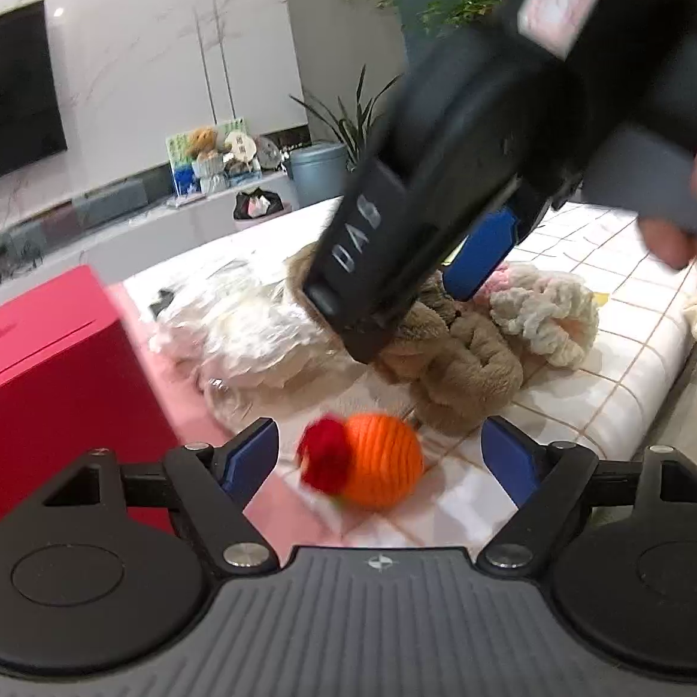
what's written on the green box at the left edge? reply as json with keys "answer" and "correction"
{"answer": null, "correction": "the box at the left edge is red, not green, and no writing can be seen on it"}
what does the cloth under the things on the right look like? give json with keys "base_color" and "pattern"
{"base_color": "white", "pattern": "grid of brown lines"}
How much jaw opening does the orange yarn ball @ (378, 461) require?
Just about 53 mm.
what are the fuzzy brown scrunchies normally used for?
tying up hair
